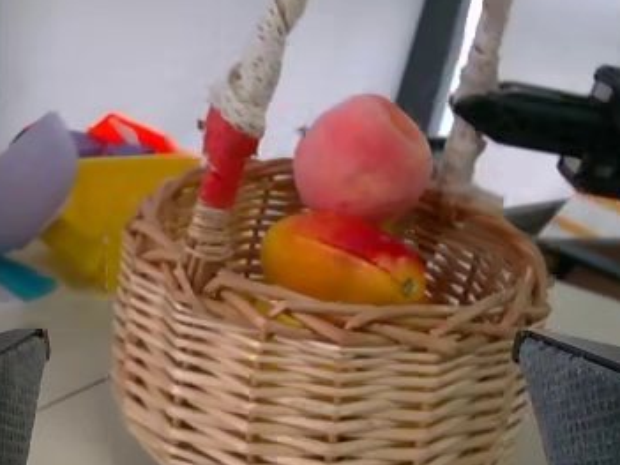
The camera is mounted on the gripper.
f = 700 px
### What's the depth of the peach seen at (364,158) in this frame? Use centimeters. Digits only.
33.4

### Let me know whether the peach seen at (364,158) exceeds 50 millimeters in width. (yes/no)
yes

